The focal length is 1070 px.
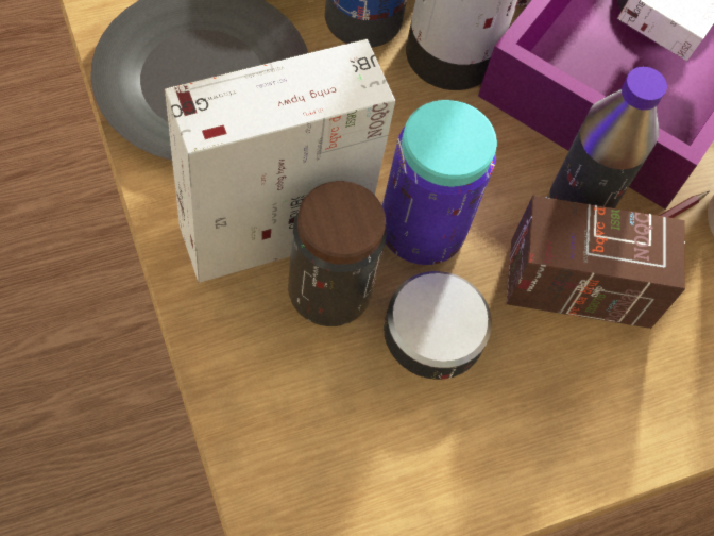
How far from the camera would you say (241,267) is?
0.898 m

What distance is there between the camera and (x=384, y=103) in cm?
75.1

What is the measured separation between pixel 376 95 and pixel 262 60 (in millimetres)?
275

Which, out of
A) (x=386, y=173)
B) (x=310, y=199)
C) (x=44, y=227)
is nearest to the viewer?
(x=310, y=199)

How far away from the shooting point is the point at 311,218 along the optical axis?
2.581ft

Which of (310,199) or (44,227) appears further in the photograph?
(44,227)

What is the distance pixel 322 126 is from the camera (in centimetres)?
74.7

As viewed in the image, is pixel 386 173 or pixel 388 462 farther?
pixel 386 173

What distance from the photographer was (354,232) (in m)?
0.785

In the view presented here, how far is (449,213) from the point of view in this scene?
0.838m

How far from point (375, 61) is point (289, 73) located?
6.3 cm

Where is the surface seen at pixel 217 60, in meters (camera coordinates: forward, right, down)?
(0.994, -0.130, -0.194)

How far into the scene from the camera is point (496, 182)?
38.10 inches

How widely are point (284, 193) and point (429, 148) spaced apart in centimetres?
11.5

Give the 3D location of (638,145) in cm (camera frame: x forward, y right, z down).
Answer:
(83.1, 21.6, -9.4)

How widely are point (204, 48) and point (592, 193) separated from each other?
1.255ft

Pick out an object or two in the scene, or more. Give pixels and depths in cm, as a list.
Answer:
- bottle (612, 143): 83.2 cm
- can (437, 324): 86.0 cm
- box (271, 150): 75.1 cm
- jar (336, 252): 77.6 cm

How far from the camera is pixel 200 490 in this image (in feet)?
5.635
